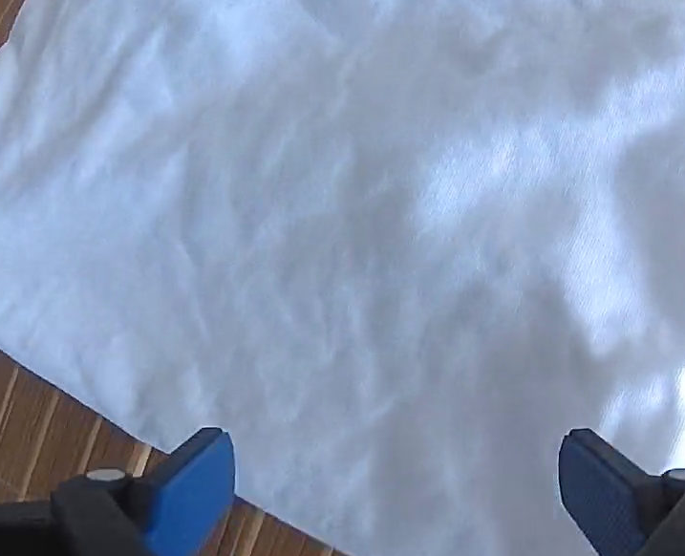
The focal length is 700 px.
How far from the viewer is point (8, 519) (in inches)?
3.31

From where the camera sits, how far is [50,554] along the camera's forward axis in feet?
0.28

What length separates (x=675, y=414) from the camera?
172 millimetres

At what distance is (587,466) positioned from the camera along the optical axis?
0.366 feet
